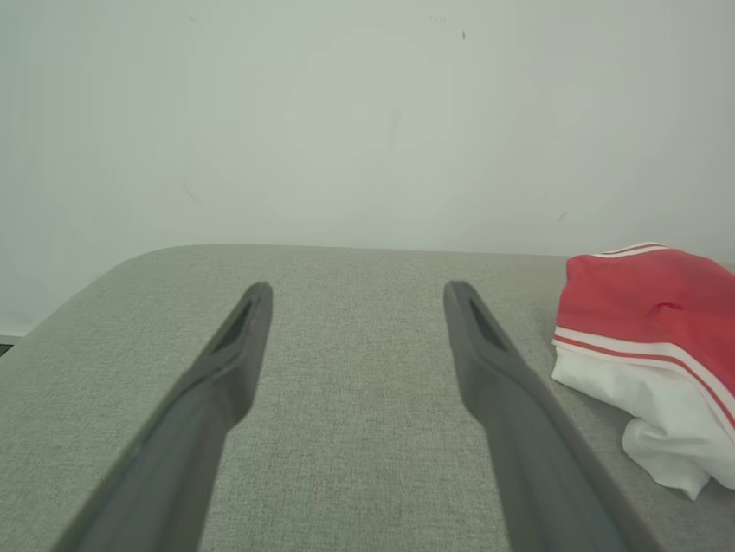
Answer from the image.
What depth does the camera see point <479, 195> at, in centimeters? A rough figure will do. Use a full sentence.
From where the picture was taken, point <479, 195> is about 66 cm away.
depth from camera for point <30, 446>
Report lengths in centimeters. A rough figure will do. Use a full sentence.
Point <30, 446> sits 25 cm from the camera.
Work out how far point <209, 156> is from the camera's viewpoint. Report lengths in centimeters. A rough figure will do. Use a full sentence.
Point <209, 156> is at a depth of 64 cm.
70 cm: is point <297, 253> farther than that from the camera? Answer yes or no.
No.
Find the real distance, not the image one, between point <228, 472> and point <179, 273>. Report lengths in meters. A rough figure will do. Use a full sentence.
The distance from point <228, 472> to point <179, 273> is 0.29 m.
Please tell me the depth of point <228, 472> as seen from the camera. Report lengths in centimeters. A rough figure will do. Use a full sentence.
The camera is separated from point <228, 472> by 23 cm.
